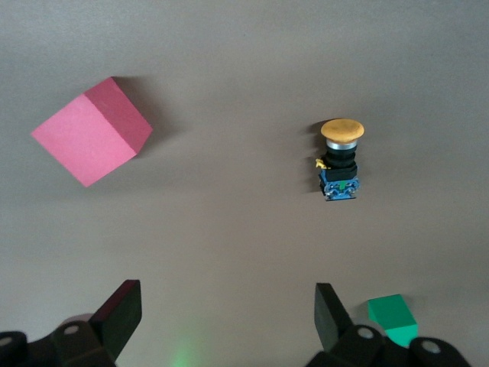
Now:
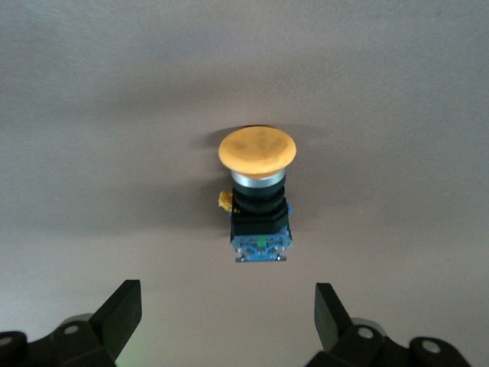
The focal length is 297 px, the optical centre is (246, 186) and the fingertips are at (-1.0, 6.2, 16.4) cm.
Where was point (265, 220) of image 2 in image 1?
[345, 170]
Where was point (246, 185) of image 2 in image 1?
[336, 148]
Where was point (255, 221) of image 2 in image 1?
[339, 171]
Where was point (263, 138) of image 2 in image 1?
[345, 124]
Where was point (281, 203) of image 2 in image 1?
[353, 161]
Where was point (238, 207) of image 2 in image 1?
[329, 164]
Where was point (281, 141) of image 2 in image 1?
[355, 125]
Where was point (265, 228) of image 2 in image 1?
[345, 176]
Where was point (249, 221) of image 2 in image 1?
[336, 172]
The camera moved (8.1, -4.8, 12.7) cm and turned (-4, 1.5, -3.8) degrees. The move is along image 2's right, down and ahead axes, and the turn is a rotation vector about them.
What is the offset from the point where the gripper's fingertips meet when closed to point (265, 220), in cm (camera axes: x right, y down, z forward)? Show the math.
In image 1: (345, 170)
Lens distortion: small
Corrected for the turn = (345, 170) rotated by (4, -1.5, 3.8) degrees = (338, 156)
Parallax in x = 338 - 265 = 73 px
Pixels from centre = 338 - 246 = 92 px
Depth = (focal length * move right - pixels from centre * move ahead) / parallax = (297 * 8.1 - 92 * 12.7) / 73 = (2405.7 - 1168.4) / 73 = 1237.3 / 73 = 16.9 cm
Right of the camera = (x - centre x) * depth / focal length = (265 - 246) * 16.9 / 297 = 1.1 cm
Down from the camera = (y - centre y) * depth / focal length = (220 - 186) * 16.9 / 297 = 1.9 cm
Offset = (right, down, depth) - fingertips = (1.1, 1.9, 16.9) - (-1.0, 6.2, 16.4) = (2.1, -4.3, 0.5) cm
Between the fingers? no
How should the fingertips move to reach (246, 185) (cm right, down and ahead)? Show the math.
In image 1: (336, 148)
Lens distortion: small
Corrected for the turn = (336, 148) rotated by (4, -1.5, 3.8) degrees = (331, 133)
Parallax in x = 331 - 246 = 85 px
Pixels from centre = 331 - 246 = 85 px
Depth = (focal length * move right - pixels from centre * move ahead) / parallax = (297 * 8.1 - 85 * 12.7) / 85 = (2405.7 - 1079.5) / 85 = 1326.2 / 85 = 15.6 cm
Right of the camera = (x - centre x) * depth / focal length = (246 - 246) * 15.6 / 297 = 0.0 cm
Down from the camera = (y - centre y) * depth / focal length = (185 - 186) * 15.6 / 297 = -0.1 cm
Offset = (right, down, depth) - fingertips = (0.0, -0.1, 15.6) - (-1.0, 6.2, 16.4) = (1.0, -6.3, -0.8) cm
Between the fingers? no
